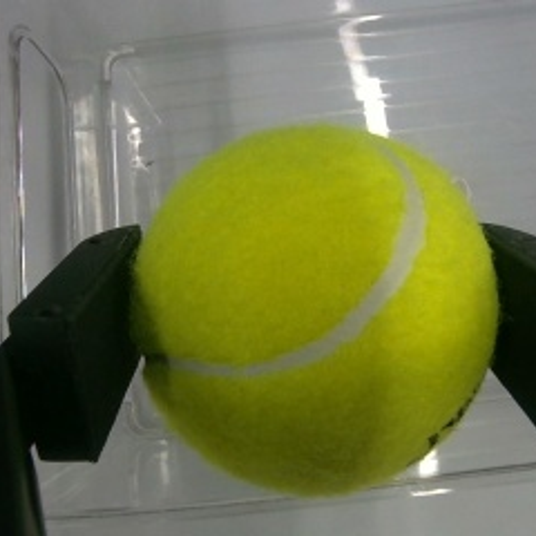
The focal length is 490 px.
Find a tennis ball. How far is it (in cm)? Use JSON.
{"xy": [313, 316], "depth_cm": 6.7}
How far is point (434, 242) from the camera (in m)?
0.07
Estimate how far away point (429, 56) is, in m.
0.20
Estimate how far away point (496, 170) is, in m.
0.19
